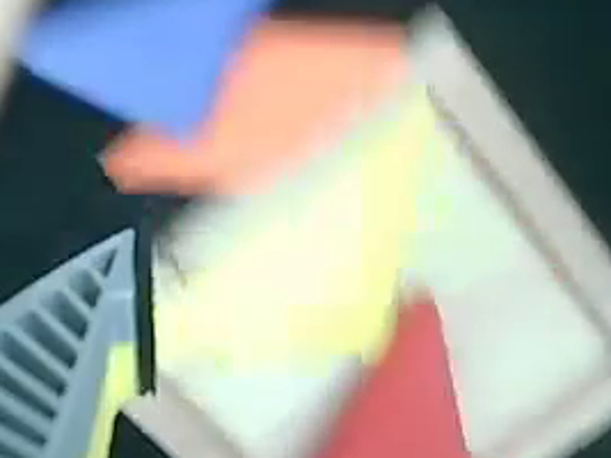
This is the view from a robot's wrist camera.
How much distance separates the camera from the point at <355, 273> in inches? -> Looks like 10.7 in.
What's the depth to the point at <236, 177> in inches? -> Looks like 9.9 in.
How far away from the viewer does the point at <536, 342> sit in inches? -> Depth: 11.5 in.
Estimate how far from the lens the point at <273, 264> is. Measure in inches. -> I'd say 10.5 in.
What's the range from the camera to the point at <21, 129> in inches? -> Maybe 9.3 in.
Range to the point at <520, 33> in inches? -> 9.8 in from the camera.
